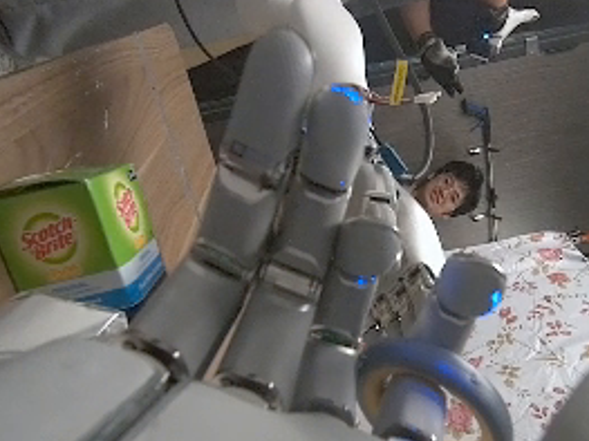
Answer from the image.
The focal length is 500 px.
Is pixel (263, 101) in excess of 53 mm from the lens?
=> Yes.
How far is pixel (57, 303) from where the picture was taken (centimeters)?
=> Around 22.9 cm.
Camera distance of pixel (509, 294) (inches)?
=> Around 46.7 in.
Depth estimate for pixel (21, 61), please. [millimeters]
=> Around 1372 mm.
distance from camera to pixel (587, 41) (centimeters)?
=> Around 205.1 cm.
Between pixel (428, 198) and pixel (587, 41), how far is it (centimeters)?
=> Around 92.6 cm.
